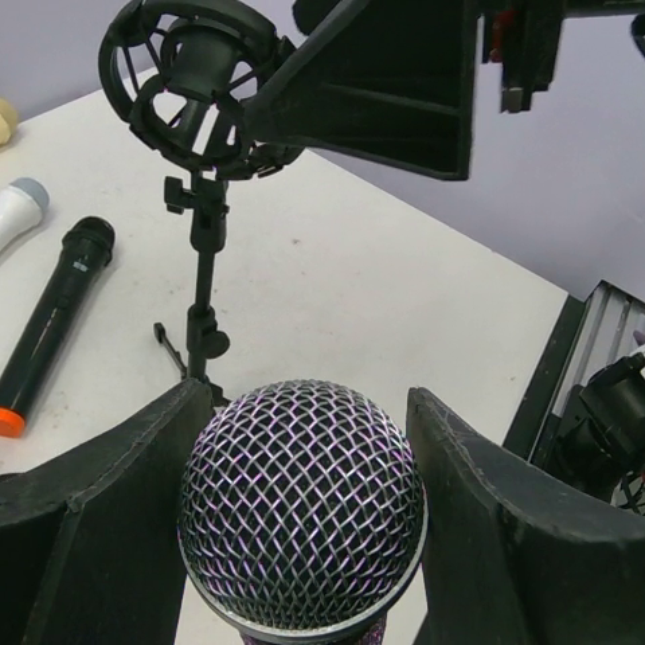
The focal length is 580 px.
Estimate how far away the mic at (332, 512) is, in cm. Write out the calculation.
Real span: about 4.6 cm
Edge pixels: (179, 512), (426, 512)
Apparent span = 426 - 179 = 247 px
Depth = focal length * real span / apparent span = 580 * 4.6 / 247 = 10.8 cm
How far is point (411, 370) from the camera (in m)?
0.62
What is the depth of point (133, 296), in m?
0.60
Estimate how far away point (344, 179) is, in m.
0.82
